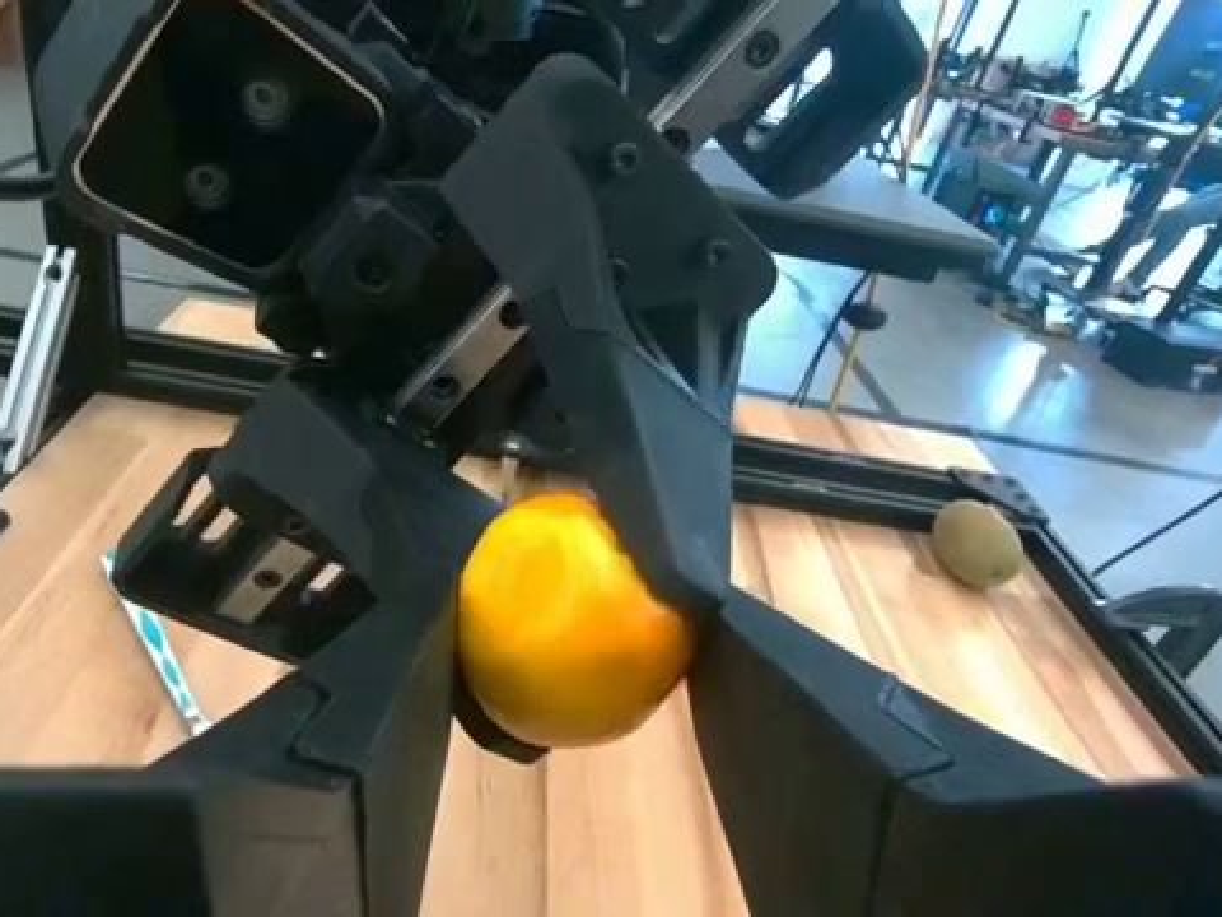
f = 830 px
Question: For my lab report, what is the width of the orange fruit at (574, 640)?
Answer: 2.4 centimetres

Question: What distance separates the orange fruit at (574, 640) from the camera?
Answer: 9.2 centimetres

